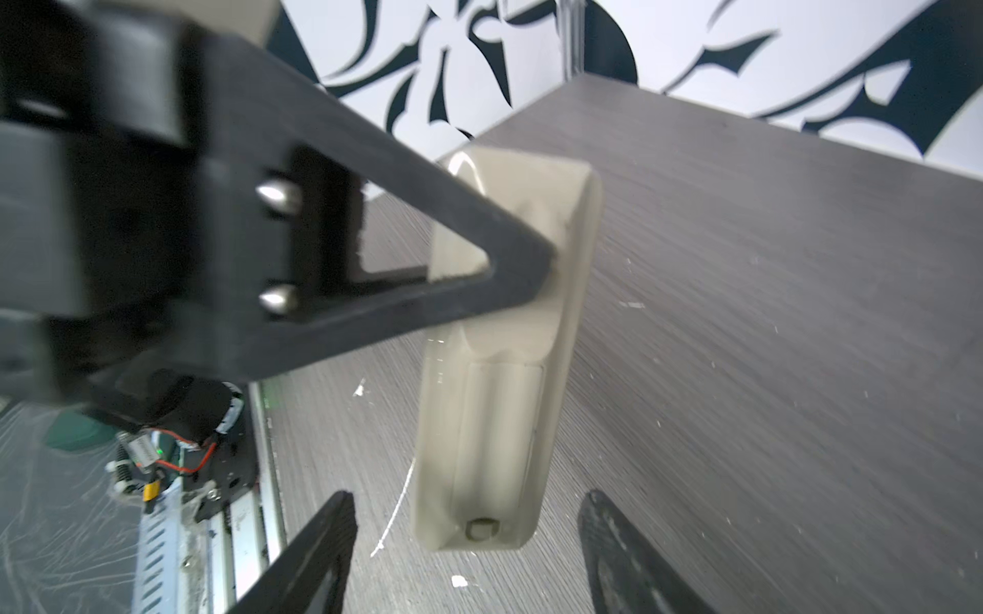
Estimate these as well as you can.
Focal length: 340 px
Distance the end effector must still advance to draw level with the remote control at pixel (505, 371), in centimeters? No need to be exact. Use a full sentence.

To be level with the remote control at pixel (505, 371), the gripper must still advance 1 centimeter.

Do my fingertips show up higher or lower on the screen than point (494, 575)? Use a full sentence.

The fingertips are higher in the frame.

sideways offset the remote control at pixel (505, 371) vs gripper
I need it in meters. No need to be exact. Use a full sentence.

The arm's lateral step to align the jaws with the remote control at pixel (505, 371) is 0.01 meters to the right.

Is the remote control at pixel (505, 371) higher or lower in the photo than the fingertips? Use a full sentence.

In the photo, the remote control at pixel (505, 371) appears higher than the fingertips.

